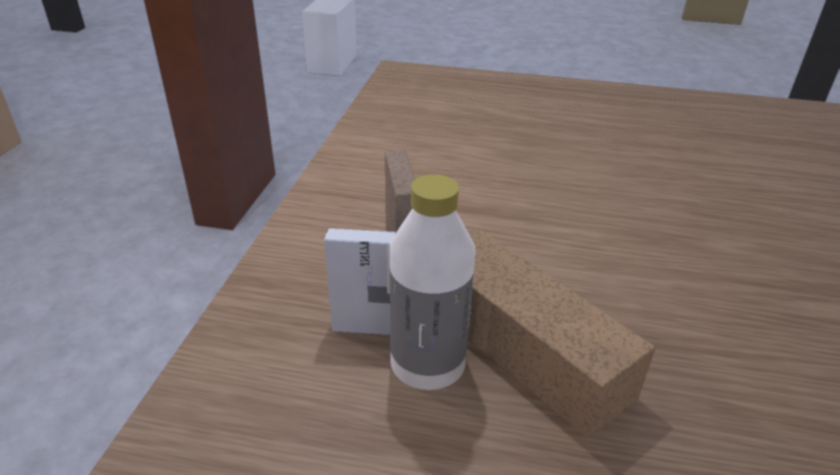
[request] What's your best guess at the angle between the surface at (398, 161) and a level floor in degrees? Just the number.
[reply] 0
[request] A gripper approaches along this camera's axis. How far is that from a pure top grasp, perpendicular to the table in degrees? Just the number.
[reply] 54
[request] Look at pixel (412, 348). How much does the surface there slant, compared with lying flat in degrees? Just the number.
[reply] 90
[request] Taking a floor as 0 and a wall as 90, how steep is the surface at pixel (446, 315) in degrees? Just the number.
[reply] 90
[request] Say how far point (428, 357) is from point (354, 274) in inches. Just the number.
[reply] 3.3
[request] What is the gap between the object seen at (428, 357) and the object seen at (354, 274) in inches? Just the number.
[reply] 0.3
